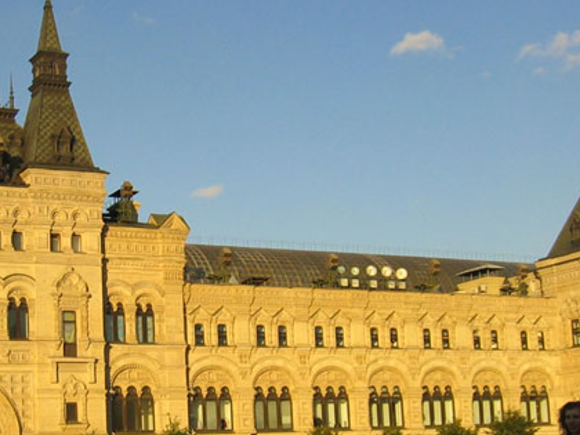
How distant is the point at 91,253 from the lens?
6506cm

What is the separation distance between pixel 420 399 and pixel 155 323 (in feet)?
69.5

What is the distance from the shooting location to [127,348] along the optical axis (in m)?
66.8

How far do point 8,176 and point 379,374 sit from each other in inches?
1126

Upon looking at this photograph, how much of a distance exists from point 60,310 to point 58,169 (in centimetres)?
795

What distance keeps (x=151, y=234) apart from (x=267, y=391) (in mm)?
13120

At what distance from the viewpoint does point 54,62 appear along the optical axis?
68628mm

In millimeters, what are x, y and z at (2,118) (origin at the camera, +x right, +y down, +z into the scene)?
(-17215, -5989, 68980)

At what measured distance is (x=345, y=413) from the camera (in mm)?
76696

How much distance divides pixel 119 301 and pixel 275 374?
12.6m

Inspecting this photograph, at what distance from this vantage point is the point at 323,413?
75.4 m

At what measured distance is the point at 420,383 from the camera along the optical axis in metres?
80.0

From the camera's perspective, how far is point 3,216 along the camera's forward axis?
62.9 m

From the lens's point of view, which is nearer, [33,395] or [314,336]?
[33,395]

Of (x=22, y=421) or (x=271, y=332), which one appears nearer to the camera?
(x=22, y=421)

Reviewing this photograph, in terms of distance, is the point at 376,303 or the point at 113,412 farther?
the point at 376,303

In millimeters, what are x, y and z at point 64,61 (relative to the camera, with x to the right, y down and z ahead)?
(-13409, -9288, 69000)

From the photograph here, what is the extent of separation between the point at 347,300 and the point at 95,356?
20.4 meters

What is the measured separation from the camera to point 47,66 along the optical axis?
2692 inches

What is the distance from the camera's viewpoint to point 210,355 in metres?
71.6

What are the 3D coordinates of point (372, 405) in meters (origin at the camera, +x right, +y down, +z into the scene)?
(5.47, 12.52, 77.77)
